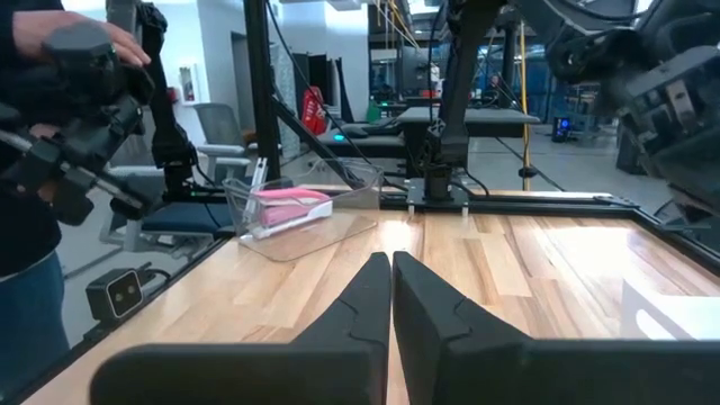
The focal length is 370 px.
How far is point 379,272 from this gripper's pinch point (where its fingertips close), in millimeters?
23

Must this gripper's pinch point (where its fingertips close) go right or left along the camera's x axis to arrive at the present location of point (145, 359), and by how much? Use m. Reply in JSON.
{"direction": "left", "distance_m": 0.030}

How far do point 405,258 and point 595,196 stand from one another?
0.837 metres

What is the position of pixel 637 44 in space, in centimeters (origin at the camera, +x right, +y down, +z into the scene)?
(27.3, -15.7, 35.1)

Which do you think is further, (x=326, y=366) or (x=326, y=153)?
(x=326, y=153)

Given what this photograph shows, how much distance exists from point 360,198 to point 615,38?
0.484 metres

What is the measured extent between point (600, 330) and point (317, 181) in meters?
0.556

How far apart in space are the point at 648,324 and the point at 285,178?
25.53 inches

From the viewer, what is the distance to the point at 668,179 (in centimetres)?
29.2

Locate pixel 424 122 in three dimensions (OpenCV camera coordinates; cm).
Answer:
(22.5, -27.6, 120.4)

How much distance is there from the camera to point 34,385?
323mm

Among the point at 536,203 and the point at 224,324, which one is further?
the point at 536,203

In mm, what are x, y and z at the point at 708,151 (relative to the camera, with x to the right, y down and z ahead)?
(260, -40, 268)

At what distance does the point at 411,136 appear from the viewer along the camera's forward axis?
4.051 feet

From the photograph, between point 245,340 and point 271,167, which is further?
point 271,167

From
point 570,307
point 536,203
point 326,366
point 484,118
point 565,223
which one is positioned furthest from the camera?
point 484,118

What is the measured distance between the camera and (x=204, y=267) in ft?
1.769

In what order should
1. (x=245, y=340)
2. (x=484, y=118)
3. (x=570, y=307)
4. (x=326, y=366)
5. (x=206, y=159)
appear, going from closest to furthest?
(x=326, y=366), (x=245, y=340), (x=570, y=307), (x=484, y=118), (x=206, y=159)

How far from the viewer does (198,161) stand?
0.883m

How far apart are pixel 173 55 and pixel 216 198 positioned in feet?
16.144

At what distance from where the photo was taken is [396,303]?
9.0 cm

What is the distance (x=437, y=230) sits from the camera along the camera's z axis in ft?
2.175

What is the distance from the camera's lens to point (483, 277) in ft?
1.627

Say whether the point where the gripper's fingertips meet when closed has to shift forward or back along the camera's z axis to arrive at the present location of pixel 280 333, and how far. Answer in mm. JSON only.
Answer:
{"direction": "forward", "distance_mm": 282}

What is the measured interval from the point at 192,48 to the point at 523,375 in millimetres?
5601

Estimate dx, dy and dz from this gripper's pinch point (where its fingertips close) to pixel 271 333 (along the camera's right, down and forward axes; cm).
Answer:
(-10.2, 11.9, 28.2)

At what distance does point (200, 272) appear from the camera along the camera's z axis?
0.524 metres
